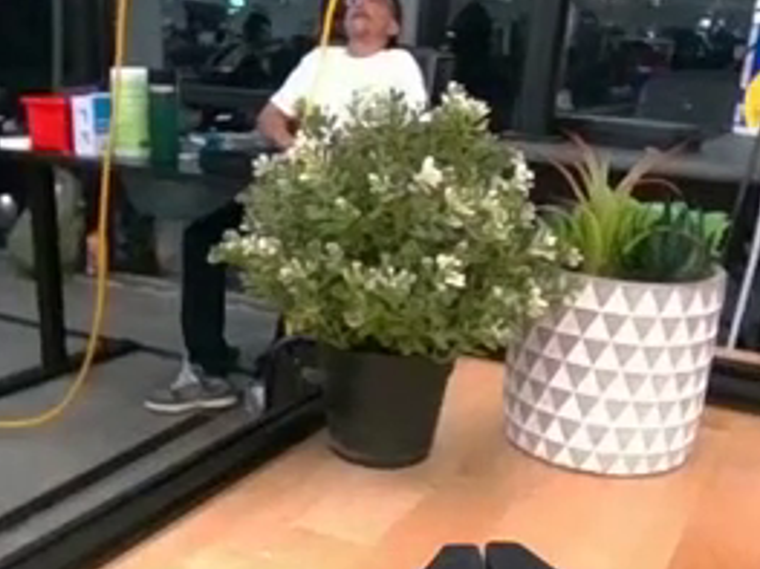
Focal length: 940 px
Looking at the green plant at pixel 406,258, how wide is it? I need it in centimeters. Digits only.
15.6

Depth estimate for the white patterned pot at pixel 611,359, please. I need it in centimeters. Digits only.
55.2

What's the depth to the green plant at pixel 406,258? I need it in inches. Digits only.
18.9

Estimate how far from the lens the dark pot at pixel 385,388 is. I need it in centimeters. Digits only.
53.9

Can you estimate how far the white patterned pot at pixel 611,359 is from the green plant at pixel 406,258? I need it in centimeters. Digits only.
15.0

